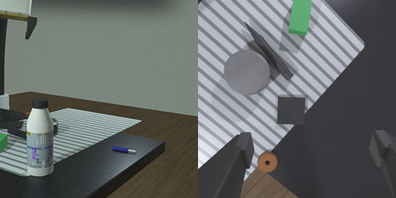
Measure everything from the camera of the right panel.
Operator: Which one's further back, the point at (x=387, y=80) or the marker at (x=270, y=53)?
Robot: point at (x=387, y=80)
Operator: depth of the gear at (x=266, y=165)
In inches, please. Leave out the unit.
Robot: 13.9
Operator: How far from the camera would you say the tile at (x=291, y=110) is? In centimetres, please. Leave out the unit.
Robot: 35.2
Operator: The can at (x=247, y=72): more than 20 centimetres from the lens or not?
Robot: yes
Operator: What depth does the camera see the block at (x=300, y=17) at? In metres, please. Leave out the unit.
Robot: 0.317
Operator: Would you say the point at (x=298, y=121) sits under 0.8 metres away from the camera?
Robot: yes
